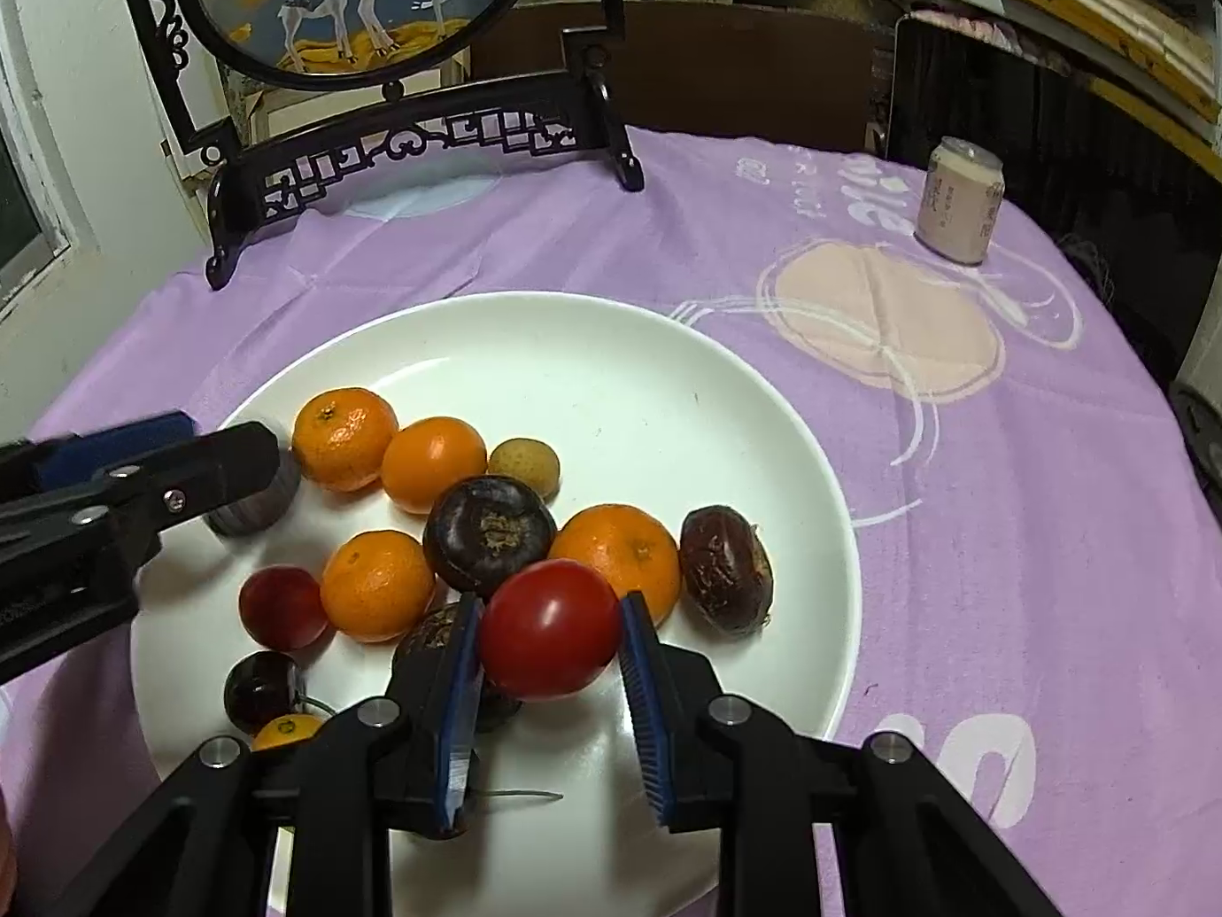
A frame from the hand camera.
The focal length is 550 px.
Would a ruler show the red tomato at (x=551, y=630) as wider than 2 inches? Yes or no?
No
Which is further into the scene, the red tomato at (x=551, y=630) or the white plate?
The white plate
What's the depth of the dark wrinkled fruit at (x=728, y=578) in this frame? Use inches.
5.6 inches
